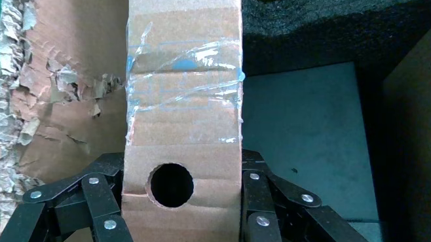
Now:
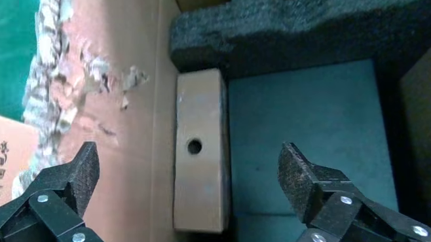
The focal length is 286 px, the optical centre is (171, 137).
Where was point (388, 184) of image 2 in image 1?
[368, 188]
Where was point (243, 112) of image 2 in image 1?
hidden
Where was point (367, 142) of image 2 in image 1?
[348, 146]
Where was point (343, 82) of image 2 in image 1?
[325, 85]
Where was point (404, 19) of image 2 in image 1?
[381, 24]
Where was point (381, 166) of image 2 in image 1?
[361, 170]
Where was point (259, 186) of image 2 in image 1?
hidden
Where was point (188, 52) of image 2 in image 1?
hidden
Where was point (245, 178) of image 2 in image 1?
hidden
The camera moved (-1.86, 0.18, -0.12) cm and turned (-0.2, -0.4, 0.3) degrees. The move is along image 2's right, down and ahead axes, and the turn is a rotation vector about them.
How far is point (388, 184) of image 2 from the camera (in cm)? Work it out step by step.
In image 1: (368, 188)
Lens distortion: small
Corrected for the turn = (368, 188) rotated by (0.2, 0.4, -0.3) degrees = (371, 186)
Parallax in x = 371 − 388 = -17 px
Pixels from centre = 371 − 171 = 200 px
Depth = (focal length × move right − pixels from centre × move ahead) / parallax = (286 × (-1.86) − 200 × (-0.12)) / (-17) = (-531.96 − (-24)) / (-17) = -507.96 / (-17) = 29.9 cm
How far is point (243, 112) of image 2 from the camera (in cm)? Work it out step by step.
In image 1: hidden, so can't triangulate
Depth by eye ≈ 36.1 cm
